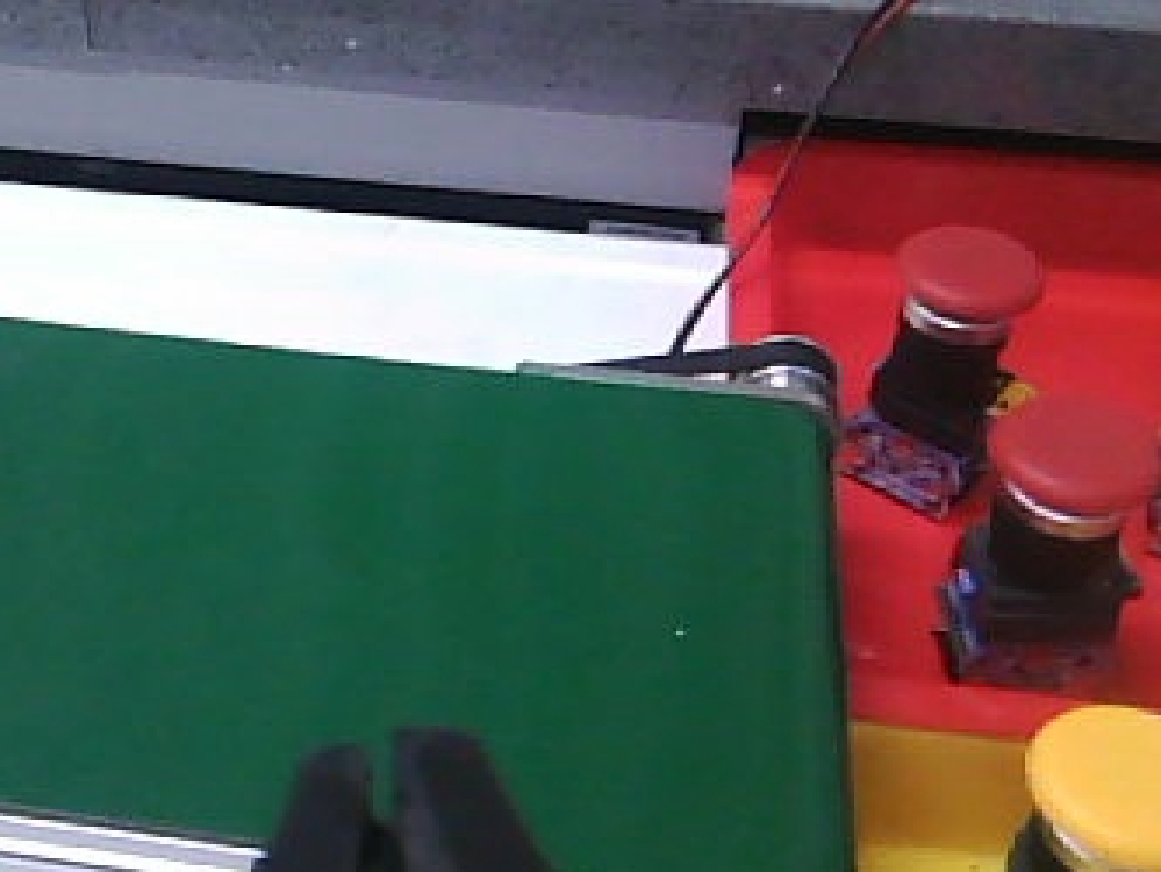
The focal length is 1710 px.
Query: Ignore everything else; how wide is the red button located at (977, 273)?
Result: That'd be about 3.4 cm.
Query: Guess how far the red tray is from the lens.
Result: Depth: 56.8 cm.
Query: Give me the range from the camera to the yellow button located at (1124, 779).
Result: 32.1 cm.
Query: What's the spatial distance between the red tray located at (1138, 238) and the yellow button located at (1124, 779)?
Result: Estimated: 29.8 cm.
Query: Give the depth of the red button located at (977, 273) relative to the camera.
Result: I'd say 44.6 cm.
